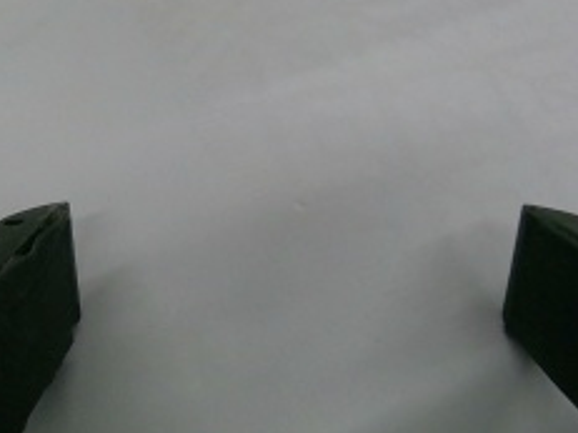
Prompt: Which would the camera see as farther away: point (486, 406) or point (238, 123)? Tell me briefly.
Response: Between point (486, 406) and point (238, 123), the greater distance from the camera belongs to point (238, 123).

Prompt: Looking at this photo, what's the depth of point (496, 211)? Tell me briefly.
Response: The distance between the lens and point (496, 211) is 12.1 cm.

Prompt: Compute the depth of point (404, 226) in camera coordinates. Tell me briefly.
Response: Point (404, 226) has a depth from the camera of 11.8 cm.

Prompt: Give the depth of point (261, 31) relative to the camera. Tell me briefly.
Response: Point (261, 31) sits 14.2 cm from the camera.

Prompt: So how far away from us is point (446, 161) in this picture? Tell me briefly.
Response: Relative to the camera, point (446, 161) sits at a depth of 12.7 cm.

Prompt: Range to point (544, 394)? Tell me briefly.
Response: Point (544, 394) has a depth from the camera of 10.5 cm.

